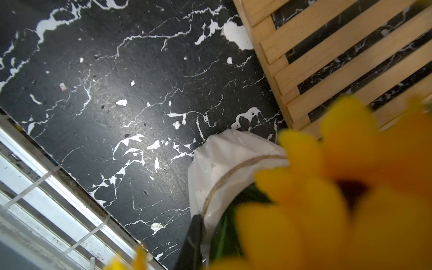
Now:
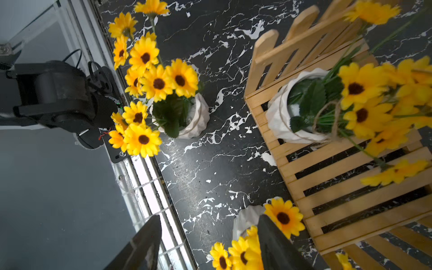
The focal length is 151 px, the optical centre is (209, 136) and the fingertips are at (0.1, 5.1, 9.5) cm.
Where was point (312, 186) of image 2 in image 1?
[313, 73]
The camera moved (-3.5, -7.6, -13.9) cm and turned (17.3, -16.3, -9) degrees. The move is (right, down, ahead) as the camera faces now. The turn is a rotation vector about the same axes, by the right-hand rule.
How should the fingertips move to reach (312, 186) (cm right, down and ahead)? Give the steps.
Match in image 1: (313, 73)
Lens distortion: small
Corrected for the turn = (313, 73) rotated by (-17.3, 16.3, 9) degrees = (390, 135)
Shift in x = 390 - 312 = 78 px
Pixels from centre = 390 - 209 = 181 px
Depth = (focal length * move right - pixels from centre * move ahead) / shift = (151 * (-3.5) - 181 * (-13.9)) / 78 = (-528.5 - (-2515.9)) / 78 = 1987.4 / 78 = 25.5 cm
Right of the camera ≈ 17.5 cm
Down from the camera ≈ 7.9 cm
Offset = (right, down, depth) - fingertips = (17.5, 7.9, 25.5) - (0.1, 5.1, 9.5) = (17.4, 2.8, 16.0) cm
Between the fingers? no
